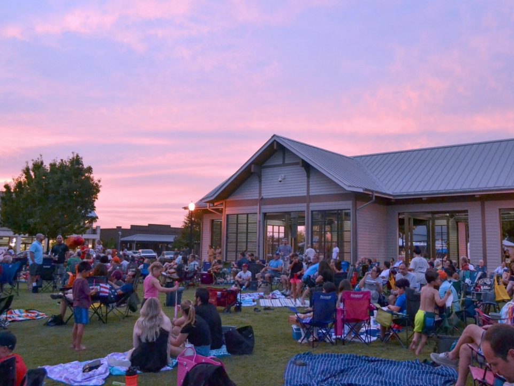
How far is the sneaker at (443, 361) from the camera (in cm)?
591.8
